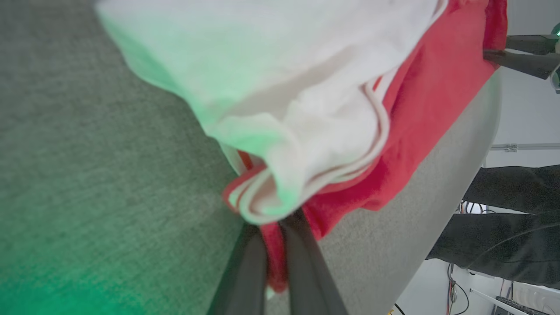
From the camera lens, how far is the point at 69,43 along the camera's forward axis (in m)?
0.05

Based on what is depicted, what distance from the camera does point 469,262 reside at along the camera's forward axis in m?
0.54

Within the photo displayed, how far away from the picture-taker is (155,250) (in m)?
0.06

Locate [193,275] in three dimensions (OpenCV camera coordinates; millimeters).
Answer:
(-30, 43, 71)

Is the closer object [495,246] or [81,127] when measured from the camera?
[81,127]

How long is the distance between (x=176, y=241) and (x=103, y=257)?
1.9 cm

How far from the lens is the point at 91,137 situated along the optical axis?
0.06 metres

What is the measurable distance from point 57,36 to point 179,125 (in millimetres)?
37

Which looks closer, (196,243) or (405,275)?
(196,243)

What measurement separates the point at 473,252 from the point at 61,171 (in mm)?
770

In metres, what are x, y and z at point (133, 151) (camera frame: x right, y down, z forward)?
(-0.042, 0.001, 0.060)

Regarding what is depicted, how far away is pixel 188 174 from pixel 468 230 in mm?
741

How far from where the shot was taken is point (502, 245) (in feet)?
1.60

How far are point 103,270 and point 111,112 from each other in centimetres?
4.5

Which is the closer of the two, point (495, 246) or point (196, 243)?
point (196, 243)

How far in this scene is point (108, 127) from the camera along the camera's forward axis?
2.26 inches

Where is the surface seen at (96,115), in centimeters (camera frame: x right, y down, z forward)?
(-5.0, -0.9, 5.6)

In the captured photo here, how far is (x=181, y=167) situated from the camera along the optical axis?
0.07 m

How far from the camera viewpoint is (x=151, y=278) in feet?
0.21

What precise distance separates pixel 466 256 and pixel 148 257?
0.75 meters

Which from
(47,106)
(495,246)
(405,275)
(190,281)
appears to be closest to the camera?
(47,106)

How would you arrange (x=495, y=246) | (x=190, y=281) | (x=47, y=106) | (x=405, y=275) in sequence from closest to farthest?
1. (x=47, y=106)
2. (x=190, y=281)
3. (x=405, y=275)
4. (x=495, y=246)

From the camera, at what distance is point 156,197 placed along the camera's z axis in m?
0.06
